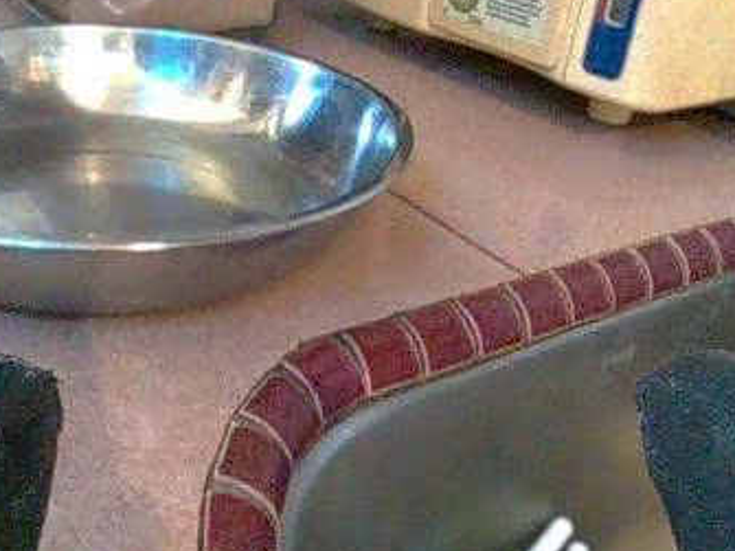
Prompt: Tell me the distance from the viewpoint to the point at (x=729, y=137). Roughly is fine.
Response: 0.40 m.

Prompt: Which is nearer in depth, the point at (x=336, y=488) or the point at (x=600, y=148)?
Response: The point at (x=336, y=488).

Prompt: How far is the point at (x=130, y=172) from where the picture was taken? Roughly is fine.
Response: 0.29 m.

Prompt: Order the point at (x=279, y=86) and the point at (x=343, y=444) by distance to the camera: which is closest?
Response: The point at (x=343, y=444).

